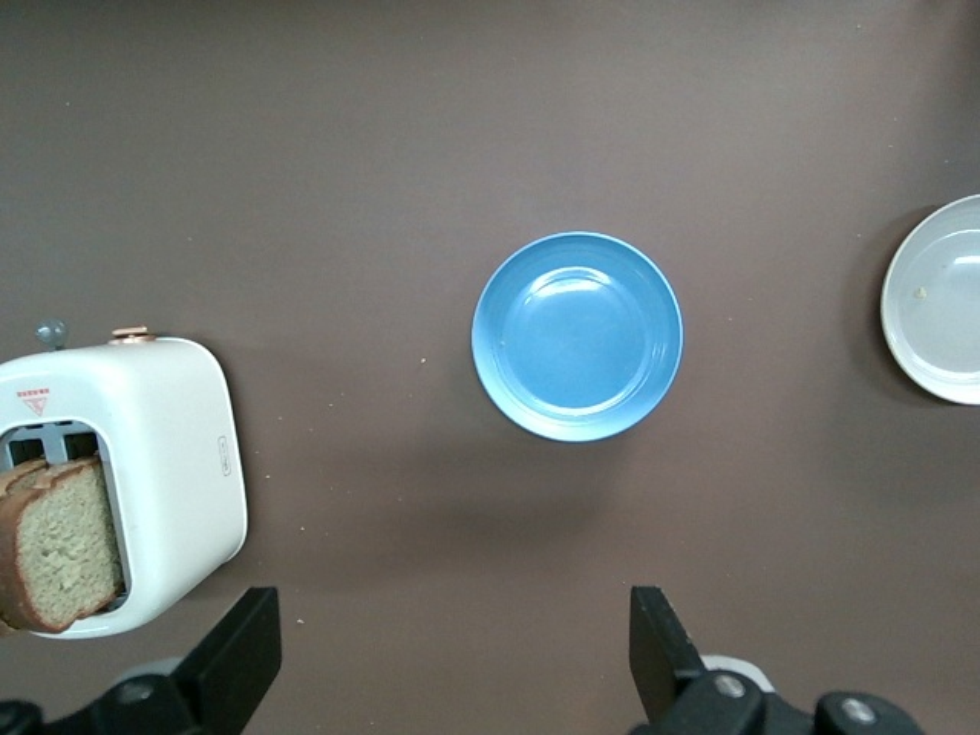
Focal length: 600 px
I'm trying to figure out the layout here. Is the blue plate at (576,322) on the left or the right of the bread slice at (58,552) in the photo? Answer: right
As seen in the frame, on which horizontal side of the fingertips is the toaster? Answer: left
The toaster remains still. In the picture, must the bread slice travel down or up to get to it? Answer: up
vertically in the picture, does the blue plate at (576,322) go down or up to reach the bread slice? Answer: down
